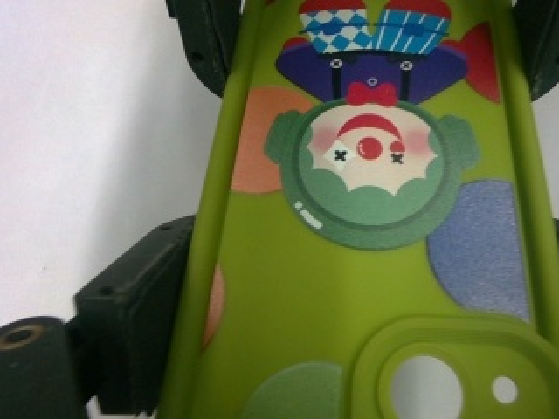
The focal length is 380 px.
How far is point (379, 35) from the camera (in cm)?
9.2
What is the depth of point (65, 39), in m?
0.214
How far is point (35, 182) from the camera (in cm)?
18.4
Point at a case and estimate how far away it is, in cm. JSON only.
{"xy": [348, 280], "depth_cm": 7.2}
